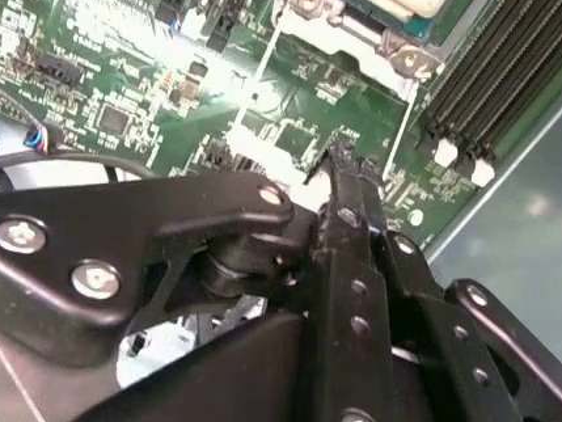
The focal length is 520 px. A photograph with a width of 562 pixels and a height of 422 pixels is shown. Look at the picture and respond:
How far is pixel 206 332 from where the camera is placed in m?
0.20

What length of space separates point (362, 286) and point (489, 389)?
27mm

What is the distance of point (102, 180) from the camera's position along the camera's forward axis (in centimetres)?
25.9

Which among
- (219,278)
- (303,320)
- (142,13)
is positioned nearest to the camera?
(303,320)

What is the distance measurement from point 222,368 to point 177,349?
0.13m

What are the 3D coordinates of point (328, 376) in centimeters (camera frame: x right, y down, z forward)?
(0.6, 2.2, 6.8)

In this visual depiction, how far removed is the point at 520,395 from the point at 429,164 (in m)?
0.15

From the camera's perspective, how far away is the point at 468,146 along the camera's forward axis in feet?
0.72

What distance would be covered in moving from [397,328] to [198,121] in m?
0.15

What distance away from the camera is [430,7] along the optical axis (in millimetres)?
192

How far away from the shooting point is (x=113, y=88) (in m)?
0.22

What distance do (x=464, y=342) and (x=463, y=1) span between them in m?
0.15

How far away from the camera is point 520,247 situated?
0.674 feet

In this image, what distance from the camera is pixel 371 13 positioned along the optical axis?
198 millimetres

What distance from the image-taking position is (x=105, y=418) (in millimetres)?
57

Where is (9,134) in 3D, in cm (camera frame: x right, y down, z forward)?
(-12.6, -3.6, 24.8)

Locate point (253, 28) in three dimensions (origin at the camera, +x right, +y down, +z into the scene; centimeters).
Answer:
(-1.1, -7.2, 20.6)

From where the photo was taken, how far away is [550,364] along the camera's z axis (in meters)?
0.10

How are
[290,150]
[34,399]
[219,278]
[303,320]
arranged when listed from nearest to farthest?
[34,399] < [303,320] < [219,278] < [290,150]

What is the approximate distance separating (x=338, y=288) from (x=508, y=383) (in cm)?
4.4

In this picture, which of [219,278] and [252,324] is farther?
[219,278]

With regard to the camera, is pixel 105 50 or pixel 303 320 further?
pixel 105 50

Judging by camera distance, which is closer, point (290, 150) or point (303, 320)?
point (303, 320)
